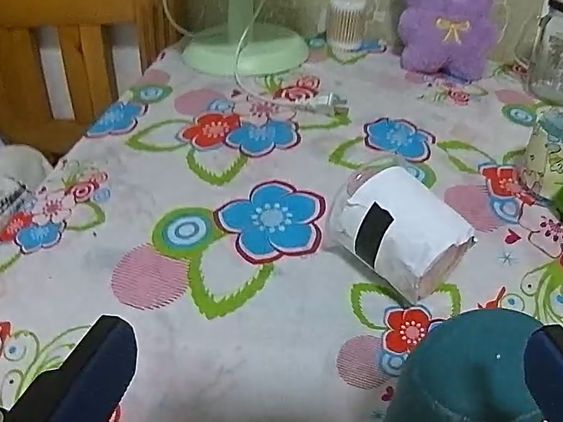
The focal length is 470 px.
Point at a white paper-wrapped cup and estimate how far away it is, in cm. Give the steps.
Pixel: (388, 220)
Endpoints: (369, 266), (428, 190)
Span in pixels = √((428 − 369)² + (266 − 190)²) = 96 px
True span ≈ 6.1 cm
Distance from the camera = focal length × true span / span in pixels = 470 × 6.1 / 96 = 29.9 cm
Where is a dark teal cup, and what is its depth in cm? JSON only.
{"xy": [460, 414], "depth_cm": 13.4}
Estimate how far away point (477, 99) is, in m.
0.581
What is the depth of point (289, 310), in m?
0.297
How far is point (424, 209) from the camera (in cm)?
28.7
